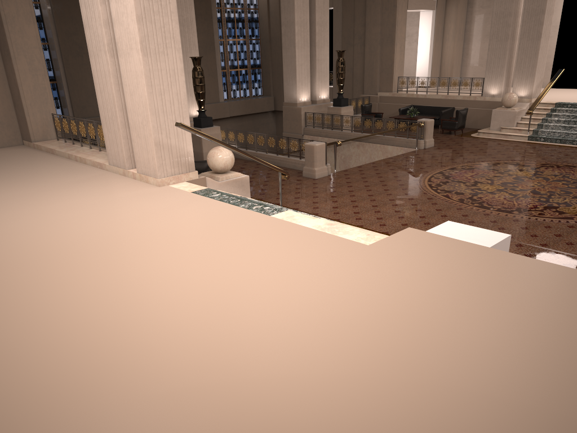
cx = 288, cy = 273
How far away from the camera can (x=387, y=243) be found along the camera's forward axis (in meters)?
5.31

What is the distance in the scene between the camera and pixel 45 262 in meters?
5.15

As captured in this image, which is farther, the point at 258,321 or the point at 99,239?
the point at 99,239

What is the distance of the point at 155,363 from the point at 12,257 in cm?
292

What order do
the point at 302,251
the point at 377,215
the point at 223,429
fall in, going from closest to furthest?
the point at 223,429 < the point at 302,251 < the point at 377,215

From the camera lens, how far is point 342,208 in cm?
975

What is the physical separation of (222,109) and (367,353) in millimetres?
21911

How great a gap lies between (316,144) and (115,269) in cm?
788

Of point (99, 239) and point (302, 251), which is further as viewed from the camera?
point (99, 239)

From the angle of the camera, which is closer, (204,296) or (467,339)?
(467,339)

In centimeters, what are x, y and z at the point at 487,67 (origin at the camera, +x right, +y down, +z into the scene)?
(697, -719, 1738)

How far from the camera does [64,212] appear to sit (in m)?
6.79

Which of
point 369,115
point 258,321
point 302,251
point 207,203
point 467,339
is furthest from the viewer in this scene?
point 369,115

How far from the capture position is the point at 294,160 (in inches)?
513

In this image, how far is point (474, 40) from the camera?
23.0m

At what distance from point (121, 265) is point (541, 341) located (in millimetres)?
3817

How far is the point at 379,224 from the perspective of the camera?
884 cm

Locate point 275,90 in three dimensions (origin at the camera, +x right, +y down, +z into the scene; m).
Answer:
(-0.68, -9.38, 25.46)

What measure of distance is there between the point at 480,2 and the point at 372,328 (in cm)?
2377

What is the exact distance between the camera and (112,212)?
22.0ft

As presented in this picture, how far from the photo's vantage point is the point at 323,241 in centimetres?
544

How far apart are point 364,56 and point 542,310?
1965 cm

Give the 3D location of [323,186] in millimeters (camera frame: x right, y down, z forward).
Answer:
(804, -1976, 11332)
